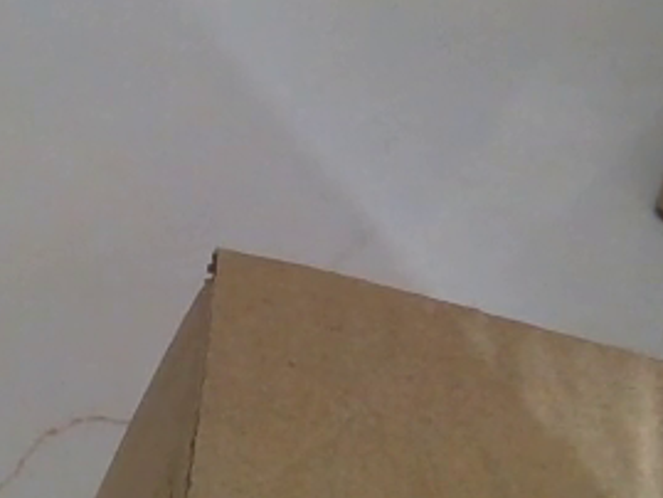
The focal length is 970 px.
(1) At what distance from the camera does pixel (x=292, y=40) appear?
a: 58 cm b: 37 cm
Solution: b
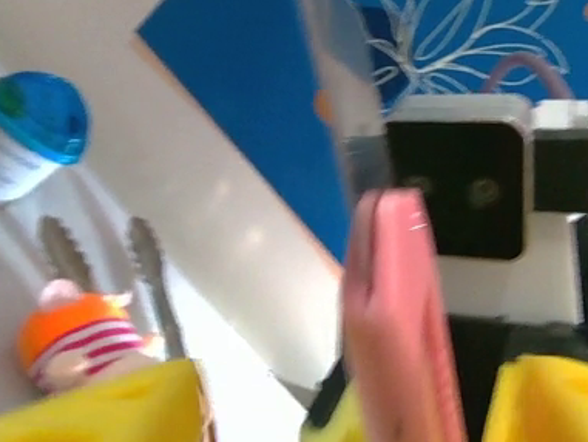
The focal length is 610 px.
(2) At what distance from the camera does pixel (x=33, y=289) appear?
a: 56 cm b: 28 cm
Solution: a
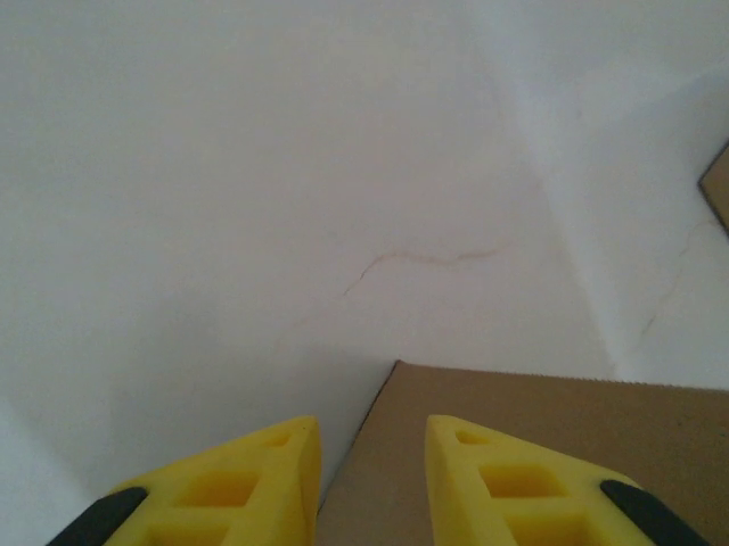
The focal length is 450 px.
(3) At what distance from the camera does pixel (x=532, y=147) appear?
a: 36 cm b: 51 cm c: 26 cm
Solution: c
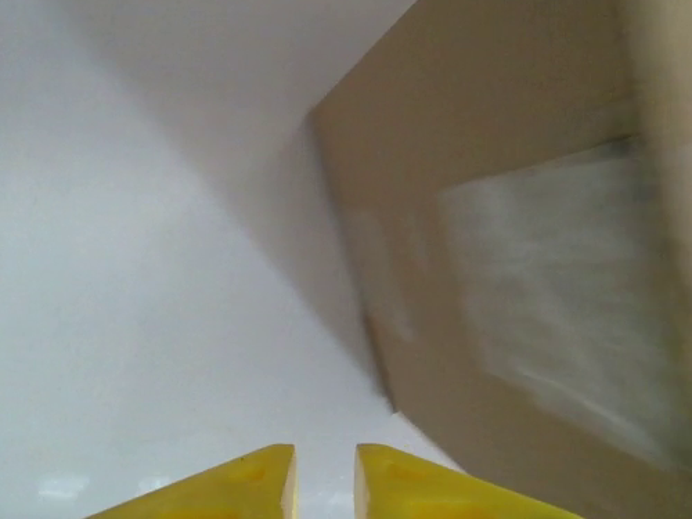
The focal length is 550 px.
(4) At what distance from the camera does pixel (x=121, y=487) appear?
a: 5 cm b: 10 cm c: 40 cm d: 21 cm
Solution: d
